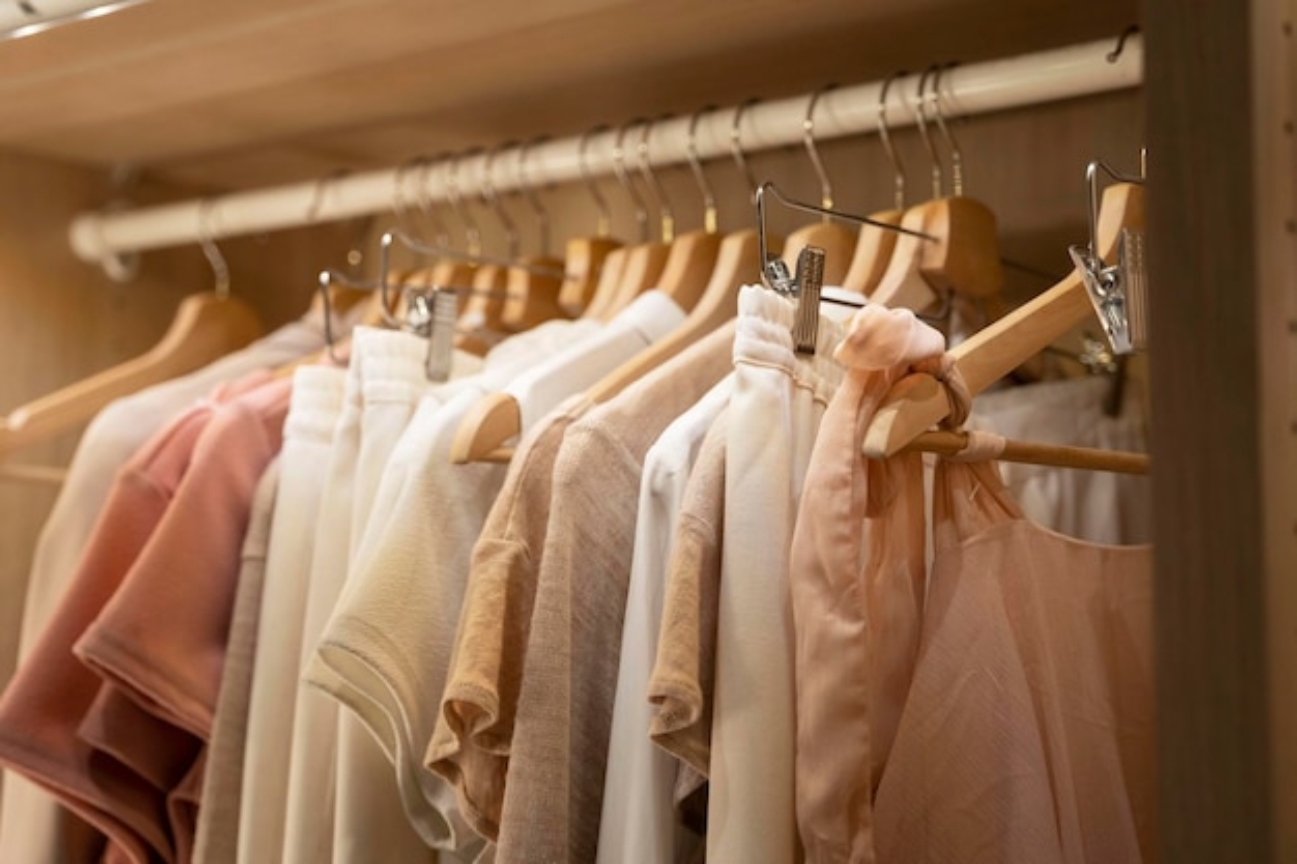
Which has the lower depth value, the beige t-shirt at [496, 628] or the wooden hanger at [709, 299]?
beige t-shirt
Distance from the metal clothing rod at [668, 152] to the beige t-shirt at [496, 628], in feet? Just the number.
1.7
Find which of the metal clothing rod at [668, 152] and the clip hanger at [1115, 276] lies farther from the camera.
metal clothing rod
